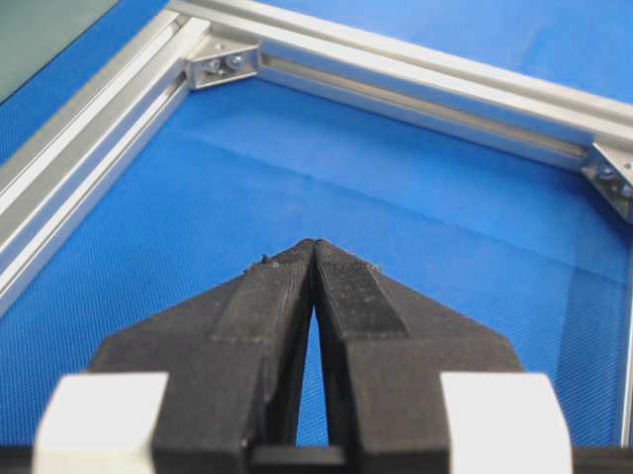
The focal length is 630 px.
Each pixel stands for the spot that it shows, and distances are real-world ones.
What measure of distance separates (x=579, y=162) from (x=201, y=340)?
274mm

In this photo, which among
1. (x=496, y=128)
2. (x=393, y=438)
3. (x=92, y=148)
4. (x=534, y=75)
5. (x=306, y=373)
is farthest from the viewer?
(x=534, y=75)

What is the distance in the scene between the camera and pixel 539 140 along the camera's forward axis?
311 millimetres

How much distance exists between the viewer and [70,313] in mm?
251

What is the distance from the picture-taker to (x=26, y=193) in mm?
258

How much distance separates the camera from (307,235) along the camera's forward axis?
0.28 m

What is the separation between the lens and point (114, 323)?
0.25 meters

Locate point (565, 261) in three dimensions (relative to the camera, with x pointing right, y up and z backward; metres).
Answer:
(0.116, -0.013, -0.281)

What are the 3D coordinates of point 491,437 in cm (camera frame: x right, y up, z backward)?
(1.9, -2.1, -6.4)

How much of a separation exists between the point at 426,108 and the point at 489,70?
35mm

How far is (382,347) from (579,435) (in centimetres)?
18.6

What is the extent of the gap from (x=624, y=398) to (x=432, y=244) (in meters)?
0.10

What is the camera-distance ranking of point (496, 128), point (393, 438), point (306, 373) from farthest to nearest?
point (496, 128) → point (306, 373) → point (393, 438)

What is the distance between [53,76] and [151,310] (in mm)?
166

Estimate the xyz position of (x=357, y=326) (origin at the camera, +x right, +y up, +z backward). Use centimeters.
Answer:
(0.7, -1.3, -8.8)

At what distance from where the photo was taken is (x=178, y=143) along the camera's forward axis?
1.034 feet

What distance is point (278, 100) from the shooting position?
0.34m

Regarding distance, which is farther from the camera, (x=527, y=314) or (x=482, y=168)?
(x=482, y=168)

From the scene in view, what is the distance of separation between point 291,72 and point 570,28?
0.20 metres

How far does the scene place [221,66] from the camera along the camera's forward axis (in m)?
0.34

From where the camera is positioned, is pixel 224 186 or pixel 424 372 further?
pixel 224 186

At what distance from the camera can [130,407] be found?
68mm

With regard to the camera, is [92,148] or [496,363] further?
[92,148]
